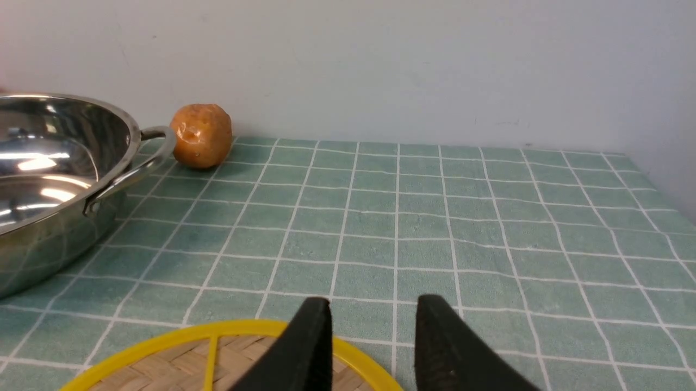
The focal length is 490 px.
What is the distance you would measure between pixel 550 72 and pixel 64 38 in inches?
20.07

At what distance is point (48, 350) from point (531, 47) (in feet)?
1.54

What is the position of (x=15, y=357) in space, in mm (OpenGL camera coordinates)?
(-198, -89, -285)

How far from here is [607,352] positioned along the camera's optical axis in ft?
0.97

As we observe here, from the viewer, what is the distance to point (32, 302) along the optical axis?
326 mm

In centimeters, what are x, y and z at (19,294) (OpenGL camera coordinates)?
(-22.5, -6.0, -32.8)

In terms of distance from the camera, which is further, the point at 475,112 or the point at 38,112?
the point at 475,112

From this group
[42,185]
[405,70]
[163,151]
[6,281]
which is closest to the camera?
[6,281]

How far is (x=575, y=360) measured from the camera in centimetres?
29.0

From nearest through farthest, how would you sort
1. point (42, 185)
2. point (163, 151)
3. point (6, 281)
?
point (6, 281) < point (163, 151) < point (42, 185)

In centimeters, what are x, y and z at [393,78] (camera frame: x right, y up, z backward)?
(3.7, 13.3, -51.9)

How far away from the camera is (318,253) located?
378mm

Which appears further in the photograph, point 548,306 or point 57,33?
point 57,33

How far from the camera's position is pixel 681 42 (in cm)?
47.1

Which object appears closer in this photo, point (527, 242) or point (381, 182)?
point (527, 242)

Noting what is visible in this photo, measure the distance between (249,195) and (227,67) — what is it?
16.2 centimetres

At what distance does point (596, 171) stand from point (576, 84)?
0.09 m

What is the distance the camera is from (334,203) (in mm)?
443

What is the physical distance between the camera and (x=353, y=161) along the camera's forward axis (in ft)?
1.71

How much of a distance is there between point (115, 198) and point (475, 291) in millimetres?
268

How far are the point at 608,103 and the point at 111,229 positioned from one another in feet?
1.60

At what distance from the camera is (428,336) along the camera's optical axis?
0.10 metres

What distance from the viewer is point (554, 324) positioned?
316 mm
